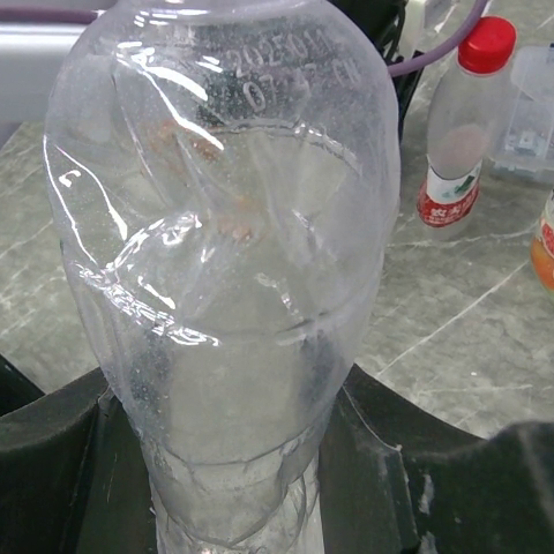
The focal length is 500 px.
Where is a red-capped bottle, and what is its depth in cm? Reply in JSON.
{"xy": [468, 106], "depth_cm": 33.6}
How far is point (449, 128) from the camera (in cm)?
36.0
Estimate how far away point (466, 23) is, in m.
0.310
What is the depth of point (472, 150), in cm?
37.0
